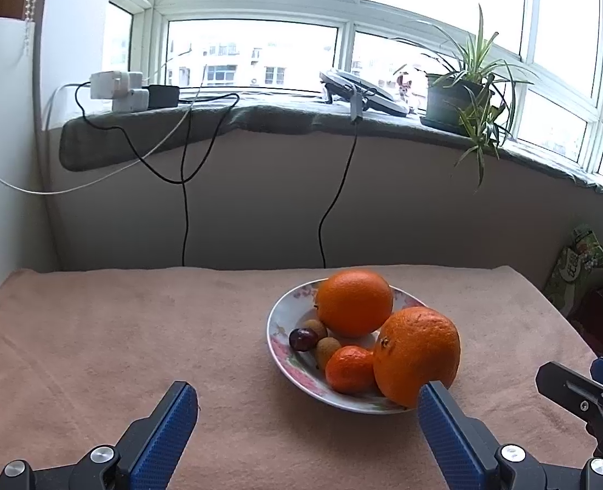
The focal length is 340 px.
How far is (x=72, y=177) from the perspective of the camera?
0.466 m

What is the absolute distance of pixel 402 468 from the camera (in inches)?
7.82

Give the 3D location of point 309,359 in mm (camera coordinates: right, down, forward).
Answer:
(7, 104, 295)

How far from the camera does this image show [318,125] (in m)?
0.503

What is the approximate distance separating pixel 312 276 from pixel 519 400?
29.0cm

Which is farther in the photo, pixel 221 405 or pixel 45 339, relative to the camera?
pixel 45 339

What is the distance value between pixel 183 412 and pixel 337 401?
6.30 inches

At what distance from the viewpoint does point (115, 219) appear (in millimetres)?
508

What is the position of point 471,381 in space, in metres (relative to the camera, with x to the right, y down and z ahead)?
(0.170, 0.131, 0.284)

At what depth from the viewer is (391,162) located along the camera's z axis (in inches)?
21.61

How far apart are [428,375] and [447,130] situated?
542 millimetres

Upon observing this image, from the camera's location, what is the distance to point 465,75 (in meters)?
0.543

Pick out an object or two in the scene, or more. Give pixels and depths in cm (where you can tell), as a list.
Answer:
- window sill (260, 118)
- dark cherry (303, 338): 28.2 cm
- potted plant (471, 90)
- tabletop (95, 348): 27.9 cm
- large orange (354, 301): 30.0 cm
- small mandarin (350, 368): 24.3 cm

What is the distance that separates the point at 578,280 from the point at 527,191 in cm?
30.1

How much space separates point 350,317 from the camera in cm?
30.0

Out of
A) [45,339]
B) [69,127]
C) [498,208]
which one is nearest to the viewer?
[45,339]

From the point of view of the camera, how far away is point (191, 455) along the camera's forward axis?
0.199 m

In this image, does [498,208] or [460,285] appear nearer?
[460,285]
